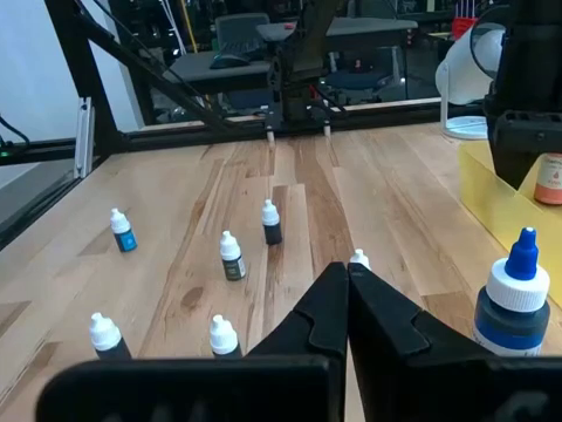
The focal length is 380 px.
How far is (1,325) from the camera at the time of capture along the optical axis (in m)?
0.348

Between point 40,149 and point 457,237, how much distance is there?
2.559 ft

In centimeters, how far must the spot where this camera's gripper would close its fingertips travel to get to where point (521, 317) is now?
12.3

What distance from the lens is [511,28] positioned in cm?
29.2

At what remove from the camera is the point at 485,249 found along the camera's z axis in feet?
1.155

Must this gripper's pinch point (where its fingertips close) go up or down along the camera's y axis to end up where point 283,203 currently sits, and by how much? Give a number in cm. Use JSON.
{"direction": "up", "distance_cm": 2.9}

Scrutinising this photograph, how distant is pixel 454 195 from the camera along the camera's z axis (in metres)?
0.451

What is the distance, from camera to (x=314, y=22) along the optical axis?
568mm

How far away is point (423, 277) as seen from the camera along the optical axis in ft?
1.086

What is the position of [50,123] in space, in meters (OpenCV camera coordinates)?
(-1.372, -0.523, 2.370)

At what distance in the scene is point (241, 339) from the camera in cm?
29.7

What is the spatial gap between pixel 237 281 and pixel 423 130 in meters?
0.484

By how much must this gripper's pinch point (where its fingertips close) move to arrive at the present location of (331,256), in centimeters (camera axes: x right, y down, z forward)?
(3.3, 2.6, 26.8)

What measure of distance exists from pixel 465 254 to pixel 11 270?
47.2 cm

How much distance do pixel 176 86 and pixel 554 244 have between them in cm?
64.9

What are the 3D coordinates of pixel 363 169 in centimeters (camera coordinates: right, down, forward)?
(12.2, -6.1, 55.3)

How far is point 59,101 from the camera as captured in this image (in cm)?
239.7

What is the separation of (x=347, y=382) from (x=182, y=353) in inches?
4.96

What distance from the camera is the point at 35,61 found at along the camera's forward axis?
2.272 m

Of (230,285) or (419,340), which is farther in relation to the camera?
(230,285)

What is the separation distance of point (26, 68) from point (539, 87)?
2636mm

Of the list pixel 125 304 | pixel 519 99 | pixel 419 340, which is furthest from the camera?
pixel 125 304

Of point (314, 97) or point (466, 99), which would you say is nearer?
point (466, 99)

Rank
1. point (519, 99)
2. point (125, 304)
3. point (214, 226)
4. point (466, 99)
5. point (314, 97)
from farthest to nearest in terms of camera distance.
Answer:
point (314, 97), point (466, 99), point (214, 226), point (125, 304), point (519, 99)

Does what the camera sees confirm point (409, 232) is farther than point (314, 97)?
No

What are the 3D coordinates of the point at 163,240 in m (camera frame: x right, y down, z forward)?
(-0.133, 0.034, 0.443)

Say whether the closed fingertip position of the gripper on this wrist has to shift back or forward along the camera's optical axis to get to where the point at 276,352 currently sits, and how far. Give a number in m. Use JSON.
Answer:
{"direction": "back", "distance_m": 0.050}
